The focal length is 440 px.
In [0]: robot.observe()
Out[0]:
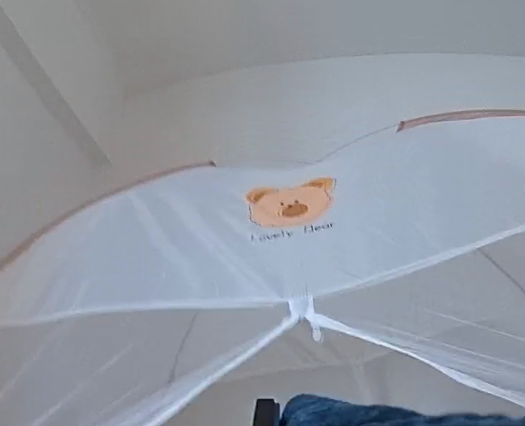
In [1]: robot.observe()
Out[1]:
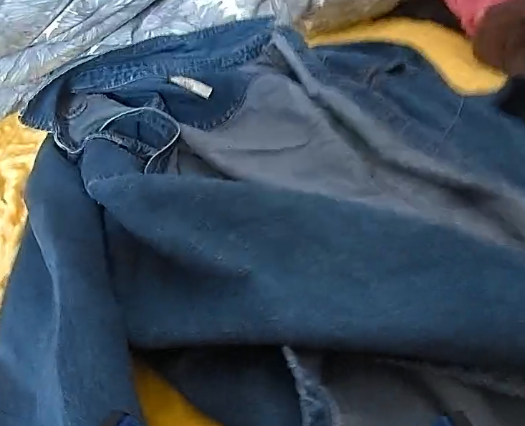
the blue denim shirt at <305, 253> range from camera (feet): 0.6
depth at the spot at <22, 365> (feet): 0.7
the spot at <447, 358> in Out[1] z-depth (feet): 0.5
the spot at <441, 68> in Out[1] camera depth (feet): 1.6
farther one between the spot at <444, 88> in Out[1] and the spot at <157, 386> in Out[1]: spot at <444, 88> in Out[1]
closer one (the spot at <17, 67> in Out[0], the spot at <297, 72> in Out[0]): spot at <17, 67> in Out[0]
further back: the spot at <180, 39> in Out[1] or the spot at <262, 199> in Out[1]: spot at <180, 39> in Out[1]
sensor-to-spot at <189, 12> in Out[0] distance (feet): 7.0
